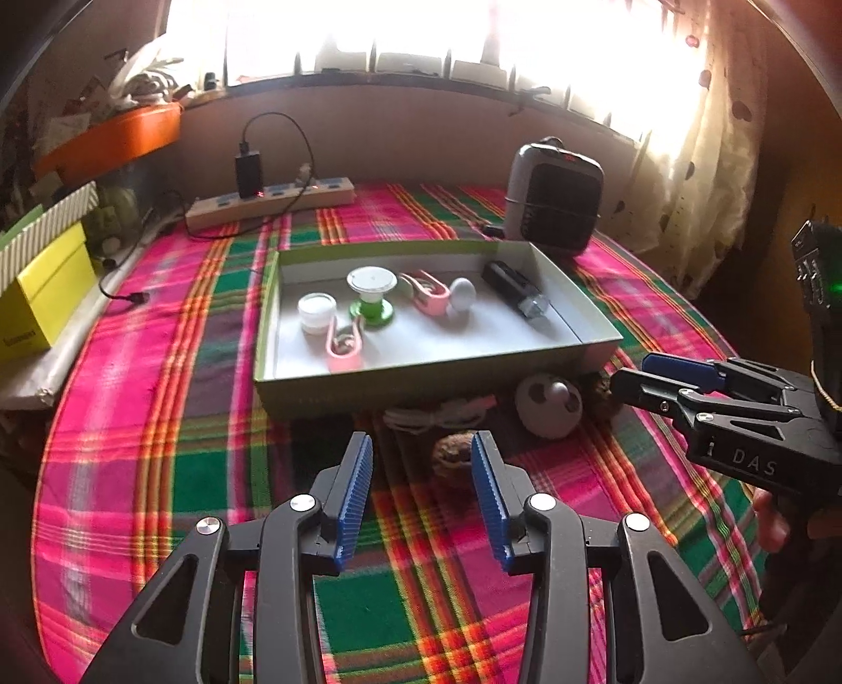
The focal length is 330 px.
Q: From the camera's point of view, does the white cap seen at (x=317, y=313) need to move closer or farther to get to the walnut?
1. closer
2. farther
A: 1. closer
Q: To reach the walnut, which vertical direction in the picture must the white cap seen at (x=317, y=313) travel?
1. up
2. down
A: 2. down
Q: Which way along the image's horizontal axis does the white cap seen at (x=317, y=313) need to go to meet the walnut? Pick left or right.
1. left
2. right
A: 2. right
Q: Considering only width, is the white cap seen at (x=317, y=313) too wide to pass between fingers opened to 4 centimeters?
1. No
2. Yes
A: 1. No
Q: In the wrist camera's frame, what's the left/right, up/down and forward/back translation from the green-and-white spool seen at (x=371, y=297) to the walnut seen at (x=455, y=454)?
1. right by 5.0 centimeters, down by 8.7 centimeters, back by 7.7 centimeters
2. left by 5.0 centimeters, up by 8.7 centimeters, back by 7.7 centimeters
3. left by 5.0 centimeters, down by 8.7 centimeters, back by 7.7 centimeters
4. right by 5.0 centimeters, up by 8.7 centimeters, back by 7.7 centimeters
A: 1. right by 5.0 centimeters, down by 8.7 centimeters, back by 7.7 centimeters
